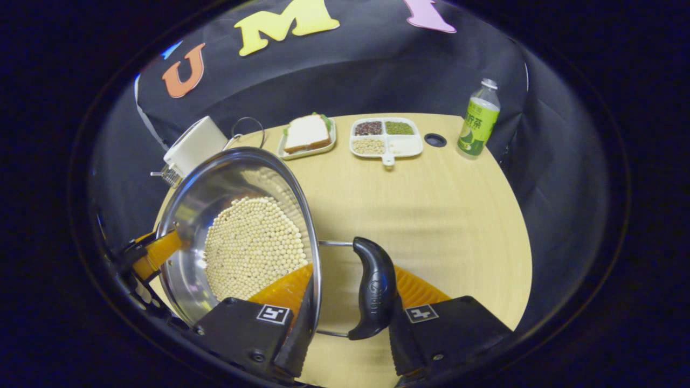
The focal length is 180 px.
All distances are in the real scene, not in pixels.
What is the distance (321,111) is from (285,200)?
0.532 metres

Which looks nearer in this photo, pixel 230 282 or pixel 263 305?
pixel 263 305

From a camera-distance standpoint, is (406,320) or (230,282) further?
(230,282)

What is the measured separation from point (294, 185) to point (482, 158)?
0.407 meters

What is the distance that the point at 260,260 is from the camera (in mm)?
176

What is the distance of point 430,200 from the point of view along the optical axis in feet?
0.898

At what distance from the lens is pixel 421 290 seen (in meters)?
0.088

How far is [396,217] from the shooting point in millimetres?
270

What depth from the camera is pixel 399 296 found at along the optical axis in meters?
0.084

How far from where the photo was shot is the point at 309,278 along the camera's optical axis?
109 millimetres

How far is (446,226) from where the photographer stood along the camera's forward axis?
24.2 cm

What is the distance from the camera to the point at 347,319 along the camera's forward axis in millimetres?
186

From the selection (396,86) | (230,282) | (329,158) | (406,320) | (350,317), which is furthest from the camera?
(396,86)

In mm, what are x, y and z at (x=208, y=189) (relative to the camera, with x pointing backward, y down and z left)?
(-201, -14, 208)

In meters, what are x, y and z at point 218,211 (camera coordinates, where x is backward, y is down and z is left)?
(-0.219, 0.024, 0.203)

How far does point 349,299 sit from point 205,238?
248 millimetres

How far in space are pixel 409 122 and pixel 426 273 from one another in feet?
1.293

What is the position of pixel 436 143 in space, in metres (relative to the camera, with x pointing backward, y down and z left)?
(-0.352, -0.146, -0.213)

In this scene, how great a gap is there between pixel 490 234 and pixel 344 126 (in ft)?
1.475

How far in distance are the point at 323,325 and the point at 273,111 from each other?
2.438 feet

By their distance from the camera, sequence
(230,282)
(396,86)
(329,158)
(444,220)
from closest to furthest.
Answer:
1. (230,282)
2. (444,220)
3. (329,158)
4. (396,86)

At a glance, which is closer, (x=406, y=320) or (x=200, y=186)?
(x=406, y=320)

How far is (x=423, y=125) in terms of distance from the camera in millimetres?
400
